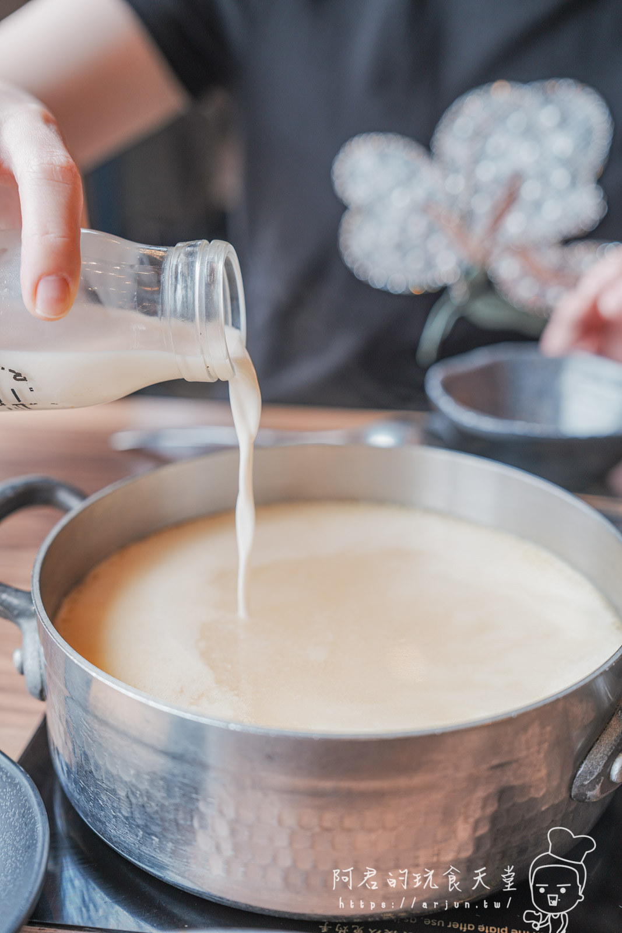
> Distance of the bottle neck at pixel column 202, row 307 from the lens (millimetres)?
302
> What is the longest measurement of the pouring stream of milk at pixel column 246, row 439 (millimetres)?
89
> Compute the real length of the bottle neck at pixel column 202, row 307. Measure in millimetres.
38
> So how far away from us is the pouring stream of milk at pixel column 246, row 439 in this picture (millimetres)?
354
